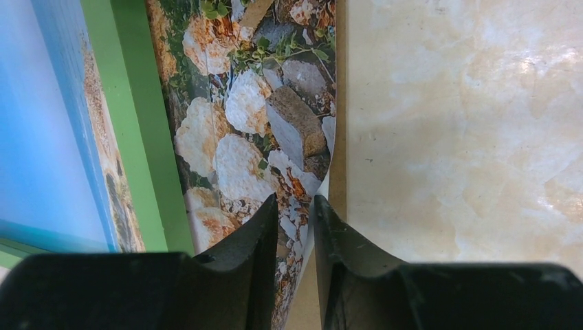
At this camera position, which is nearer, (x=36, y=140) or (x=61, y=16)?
(x=61, y=16)

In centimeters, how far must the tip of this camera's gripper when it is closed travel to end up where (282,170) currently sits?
1.8

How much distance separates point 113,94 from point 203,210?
8.1cm

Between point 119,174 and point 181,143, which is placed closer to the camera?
point 181,143

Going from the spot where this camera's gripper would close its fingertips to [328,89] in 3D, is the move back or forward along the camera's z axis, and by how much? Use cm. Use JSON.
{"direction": "back", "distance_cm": 1.8}

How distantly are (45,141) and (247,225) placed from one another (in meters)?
0.213

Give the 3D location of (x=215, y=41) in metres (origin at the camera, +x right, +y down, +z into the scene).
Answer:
(-0.039, -0.059, 0.142)

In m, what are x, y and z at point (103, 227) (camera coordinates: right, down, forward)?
(-0.151, 0.049, 0.230)

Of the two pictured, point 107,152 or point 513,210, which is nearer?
point 513,210

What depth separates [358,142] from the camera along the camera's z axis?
0.137m

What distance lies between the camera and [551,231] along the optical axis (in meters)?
0.120

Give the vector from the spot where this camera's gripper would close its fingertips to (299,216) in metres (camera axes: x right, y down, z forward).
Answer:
(0.002, 0.008, 0.009)

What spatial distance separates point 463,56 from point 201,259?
0.375ft

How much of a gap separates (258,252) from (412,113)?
0.282 feet

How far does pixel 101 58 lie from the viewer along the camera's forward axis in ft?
0.499

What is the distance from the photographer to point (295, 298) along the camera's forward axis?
18.3cm

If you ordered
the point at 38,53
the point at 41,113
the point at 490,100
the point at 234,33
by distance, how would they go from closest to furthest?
the point at 490,100, the point at 234,33, the point at 38,53, the point at 41,113

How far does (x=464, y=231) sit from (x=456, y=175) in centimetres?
2.7

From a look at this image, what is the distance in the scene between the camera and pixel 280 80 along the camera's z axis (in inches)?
5.39

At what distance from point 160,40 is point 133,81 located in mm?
26

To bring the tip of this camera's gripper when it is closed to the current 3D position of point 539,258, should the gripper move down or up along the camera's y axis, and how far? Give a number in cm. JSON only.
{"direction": "down", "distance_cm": 2.0}

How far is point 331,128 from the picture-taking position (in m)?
0.136

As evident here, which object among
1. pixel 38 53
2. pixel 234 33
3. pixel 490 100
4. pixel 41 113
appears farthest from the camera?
pixel 41 113

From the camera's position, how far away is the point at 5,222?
29.3cm

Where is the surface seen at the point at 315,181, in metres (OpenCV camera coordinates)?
(0.010, 0.008, 0.148)

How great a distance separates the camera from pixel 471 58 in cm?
11.0

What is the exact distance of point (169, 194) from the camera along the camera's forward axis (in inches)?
6.91
